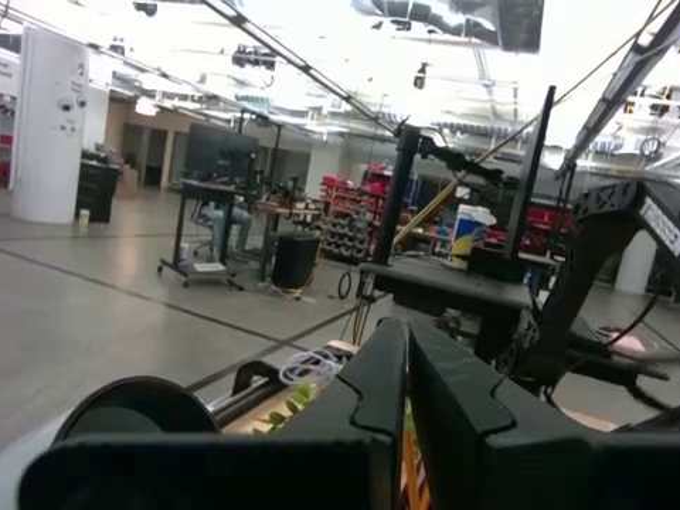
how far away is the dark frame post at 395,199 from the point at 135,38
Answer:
Looks like 4.96 metres.
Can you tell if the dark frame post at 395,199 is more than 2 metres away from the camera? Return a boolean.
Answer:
false
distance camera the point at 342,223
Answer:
4.81 metres or so.
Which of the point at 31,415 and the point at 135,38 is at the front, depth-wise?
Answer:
The point at 31,415 is closer to the camera.
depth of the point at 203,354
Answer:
Depth: 2.52 metres.
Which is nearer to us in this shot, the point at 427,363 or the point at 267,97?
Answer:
The point at 427,363 sits closer.
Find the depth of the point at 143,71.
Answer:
The depth is 5.10 metres.
